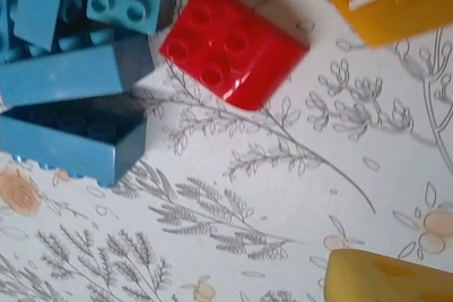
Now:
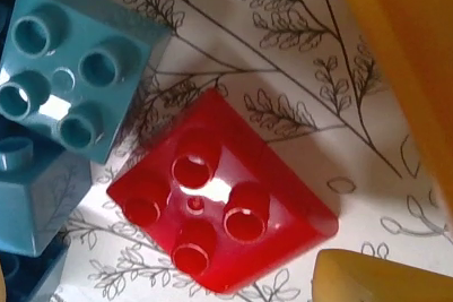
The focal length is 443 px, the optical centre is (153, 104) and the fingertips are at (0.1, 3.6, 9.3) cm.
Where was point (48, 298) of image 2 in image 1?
[137, 160]
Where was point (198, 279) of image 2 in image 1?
[218, 91]
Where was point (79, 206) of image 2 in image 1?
[148, 86]
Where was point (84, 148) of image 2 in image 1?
[140, 22]
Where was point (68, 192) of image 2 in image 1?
[140, 63]
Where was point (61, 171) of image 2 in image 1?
[131, 46]
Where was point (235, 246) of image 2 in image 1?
[238, 64]
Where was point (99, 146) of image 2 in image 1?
[149, 20]
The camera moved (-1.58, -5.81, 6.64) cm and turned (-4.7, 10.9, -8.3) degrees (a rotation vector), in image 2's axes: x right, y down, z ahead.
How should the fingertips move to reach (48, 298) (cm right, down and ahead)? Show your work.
Match in image 1: (137, 160)
Lens distortion: small
With the camera's turn undone = (137, 160) rotated by (4.7, -10.9, 8.3) degrees = (46, 115)
Shift in y = 115 - 298 = -183 px
Pixels from centre = 115 - 104 = 11 px
Depth = (focal length * move down - pixels from centre * move ahead) / shift = (443 * (-5.81) - 11 * 6.64) / (-183) = (-2573.83 - 73.04) / (-183) = -2646.87 / (-183) = 14.5 cm
Right of the camera = (x - centre x) * depth / focal length = (48 - 153) * 14.5 / 443 = -3.4 cm
Down from the camera = (y - centre y) * depth / focal length = (298 - 104) * 14.5 / 443 = 6.3 cm
From the fingertips = (right, down, depth) - fingertips = (-3.4, 6.3, 14.5) - (0.1, 3.6, 9.3) = (-3.5, 2.7, 5.2) cm
Is that point where the fingertips would close? no
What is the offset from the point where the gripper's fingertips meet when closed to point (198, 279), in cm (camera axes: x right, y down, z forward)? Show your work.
Match in image 1: (218, 91)
Lens distortion: small
With the camera's turn undone = (218, 91) rotated by (4.7, -10.9, 8.3) degrees = (137, 58)
Shift in y = 58 - 279 = -221 px
Pixels from centre = 58 - 104 = -46 px
Depth = (focal length * move down - pixels from centre * move ahead) / shift = (443 * (-5.81) - (-46) * 6.64) / (-221) = (-2573.83 - (-305.44)) / (-221) = -2268.39 / (-221) = 10.3 cm
Right of the camera = (x - centre x) * depth / focal length = (198 - 153) * 10.3 / 443 = 1.0 cm
Down from the camera = (y - centre y) * depth / focal length = (279 - 104) * 10.3 / 443 = 4.1 cm
From the fingertips = (right, down, depth) - fingertips = (1.0, 4.1, 10.3) - (0.1, 3.6, 9.3) = (0.9, 0.5, 1.0) cm
Is that point where the fingertips would close? maybe
